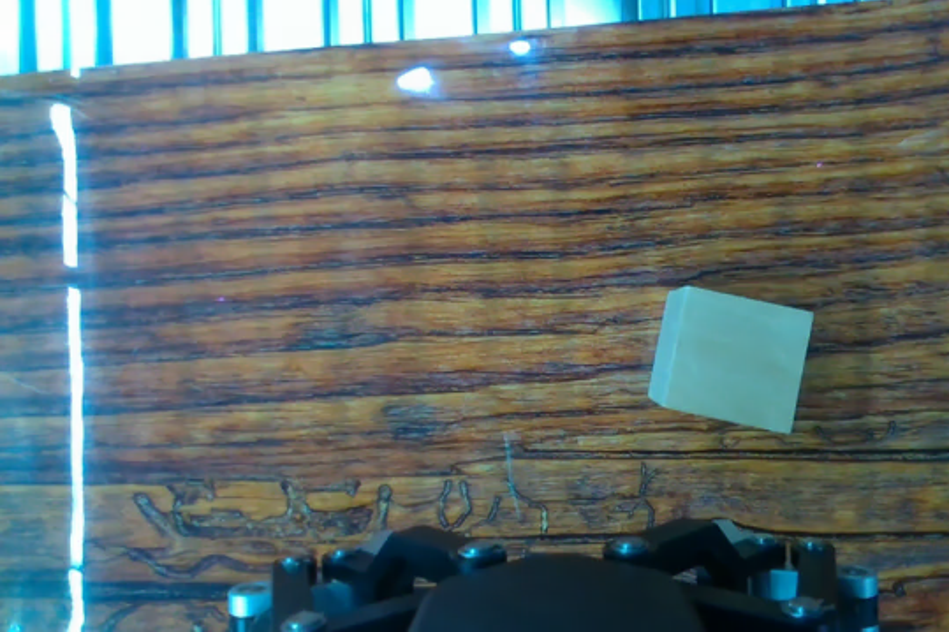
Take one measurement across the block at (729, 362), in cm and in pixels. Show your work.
Real size ≈ 5.7 cm
Endpoints: (718, 417), (743, 298)
Size in the image = √((743 − 718)² + (417 − 298)²) = 122 px
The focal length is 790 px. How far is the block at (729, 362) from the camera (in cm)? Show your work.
Distance = focal length × real size / size in the image = 790 × 5.7 / 122 = 36.9 cm
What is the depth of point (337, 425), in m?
0.43
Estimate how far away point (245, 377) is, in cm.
42.5
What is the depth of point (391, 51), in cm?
42.6
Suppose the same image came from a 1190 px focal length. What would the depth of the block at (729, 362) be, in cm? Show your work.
Distance = focal length × real size / size in the image = 1190 × 5.7 / 122 = 55.6 cm
